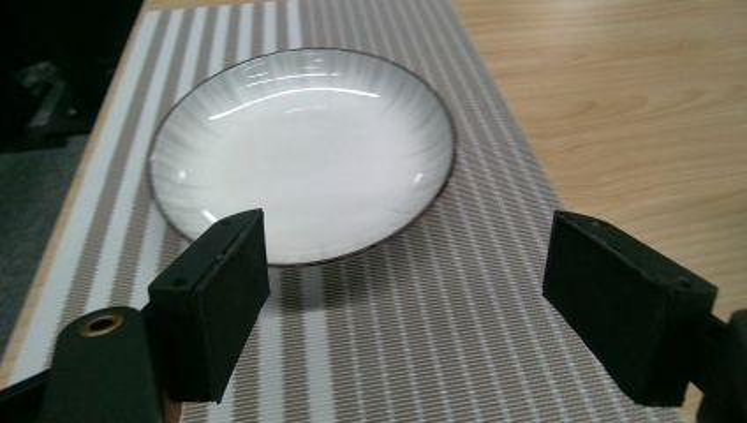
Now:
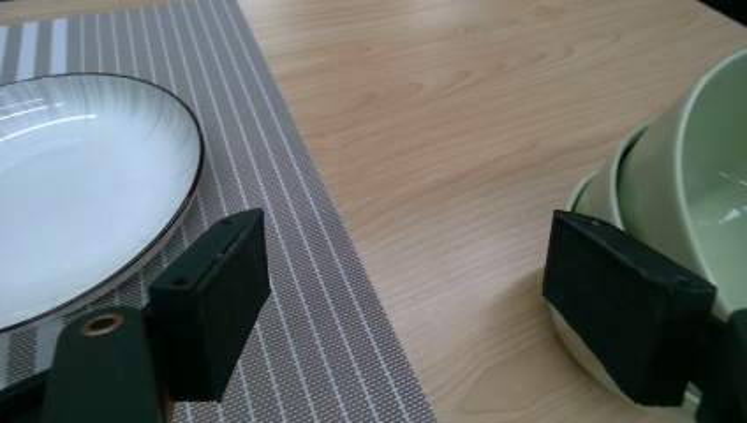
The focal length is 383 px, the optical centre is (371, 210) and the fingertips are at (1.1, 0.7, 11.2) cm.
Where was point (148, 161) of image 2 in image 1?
[384, 136]
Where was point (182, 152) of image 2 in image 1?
[420, 133]
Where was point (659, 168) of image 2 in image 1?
out of view
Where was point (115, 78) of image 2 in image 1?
[363, 56]
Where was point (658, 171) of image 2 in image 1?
out of view
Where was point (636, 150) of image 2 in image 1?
out of view
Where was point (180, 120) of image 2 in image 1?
[421, 102]
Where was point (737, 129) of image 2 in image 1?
out of view
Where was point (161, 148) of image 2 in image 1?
[396, 126]
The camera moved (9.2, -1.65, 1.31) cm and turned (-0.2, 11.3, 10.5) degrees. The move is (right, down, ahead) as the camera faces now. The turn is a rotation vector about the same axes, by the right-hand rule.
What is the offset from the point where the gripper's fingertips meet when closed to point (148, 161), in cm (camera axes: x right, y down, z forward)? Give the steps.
Match in image 1: (384, 136)
Lens distortion: small
Without the rotation = (384, 136) rotated by (0.2, -11.3, -10.5) degrees = (294, 139)
Shift in x = 294 - 148 = 146 px
Pixels from centre = 294 - 371 = -77 px
Depth = (focal length · move right - pixels from centre · move ahead) / shift = (383 · 9.2 - (-77) · 1.31) / 146 = (3523.6 - (-100.87)) / 146 = 3624.47 / 146 = 24.8 cm
Right of the camera ≈ -14.6 cm
Down from the camera ≈ -3.2 cm
Offset = (right, down, depth) - fingertips = (-14.6, -3.2, 24.8) - (1.1, 0.7, 11.2) = (-15.7, -3.9, 13.6) cm
Between the fingers? no
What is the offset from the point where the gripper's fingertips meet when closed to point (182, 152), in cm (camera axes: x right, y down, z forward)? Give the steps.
Match in image 1: (420, 133)
Lens distortion: small
Without the rotation = (420, 133) rotated by (0.2, -11.3, -10.5) degrees = (330, 131)
Shift in x = 330 - 182 = 148 px
Pixels from centre = 330 - 371 = -41 px
Depth = (focal length · move right - pixels from centre · move ahead) / shift = (383 · 9.2 - (-41) · 1.31) / 148 = (3523.6 - (-53.71)) / 148 = 3577.31 / 148 = 24.2 cm
Right of the camera = (x - centre x) · depth / focal length = (182 - 371) · 24.2 / 383 = -11.9 cm
Down from the camera = (y - centre y) · depth / focal length = (152 - 210) · 24.2 / 383 = -3.7 cm
Offset = (right, down, depth) - fingertips = (-11.9, -3.7, 24.2) - (1.1, 0.7, 11.2) = (-13.0, -4.4, 13.0) cm
Between the fingers? no
